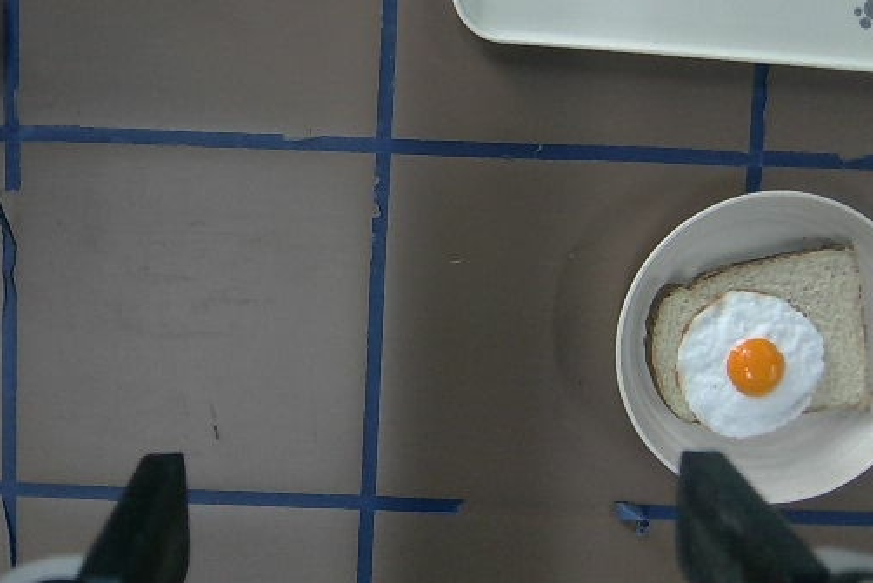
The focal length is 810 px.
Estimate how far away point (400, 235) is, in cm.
52.5
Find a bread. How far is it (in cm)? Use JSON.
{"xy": [816, 281], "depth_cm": 50.6}
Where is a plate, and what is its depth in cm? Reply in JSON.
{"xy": [793, 463], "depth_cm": 52.0}
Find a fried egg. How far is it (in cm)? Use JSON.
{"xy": [750, 364], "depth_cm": 49.7}
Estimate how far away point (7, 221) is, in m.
0.525
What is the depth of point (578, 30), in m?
0.513
